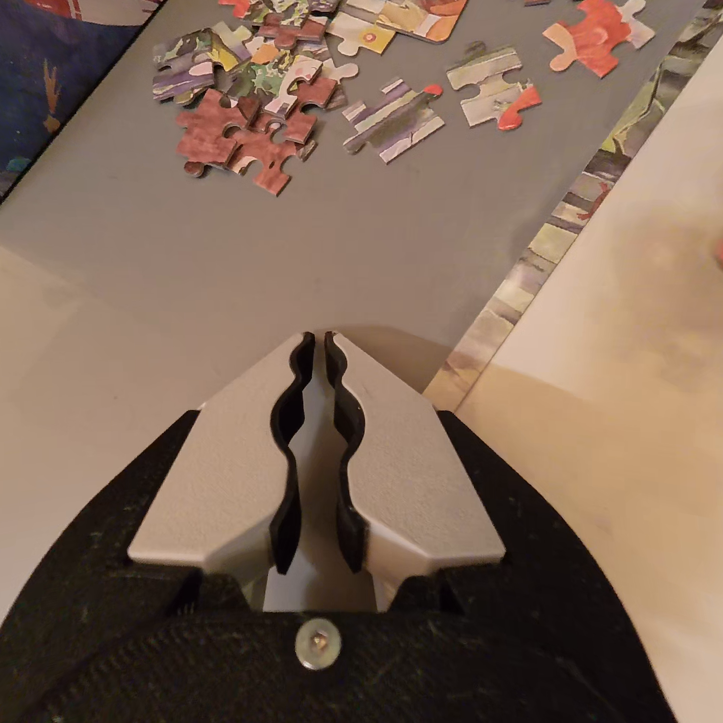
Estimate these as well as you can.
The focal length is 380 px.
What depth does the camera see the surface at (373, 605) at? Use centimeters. In this image, the depth of the surface at (373, 605) is roughly 12.9 centimeters.
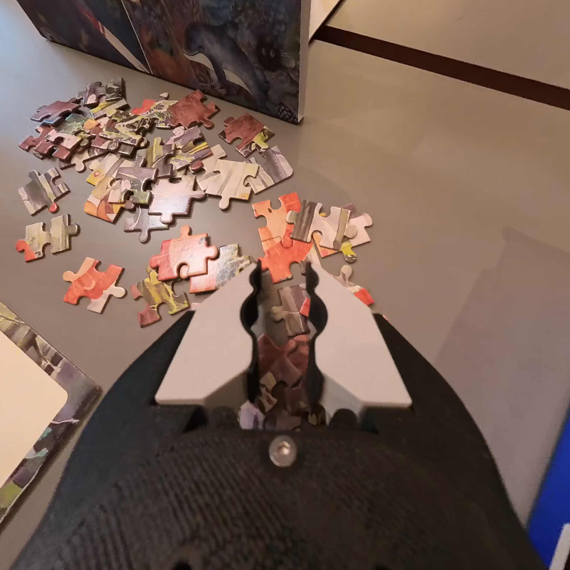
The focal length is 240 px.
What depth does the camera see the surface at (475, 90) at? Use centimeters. In this image, the depth of the surface at (475, 90) is roughly 18.8 centimeters.
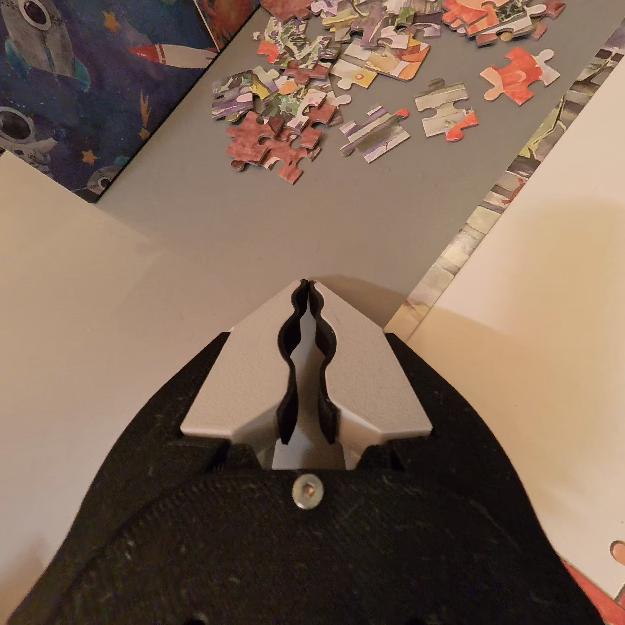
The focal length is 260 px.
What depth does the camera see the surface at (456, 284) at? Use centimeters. In this image, the depth of the surface at (456, 284) is roughly 14.3 centimeters.
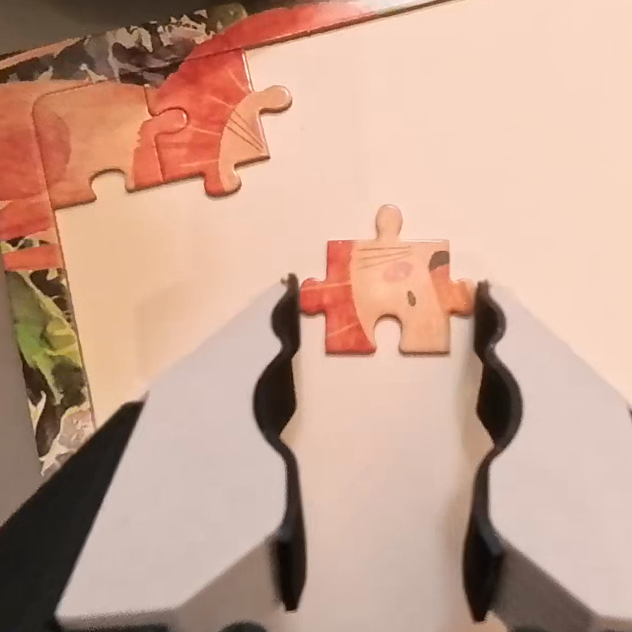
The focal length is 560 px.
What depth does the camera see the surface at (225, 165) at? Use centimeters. In this image, the depth of the surface at (225, 165) is roughly 16.8 centimeters.
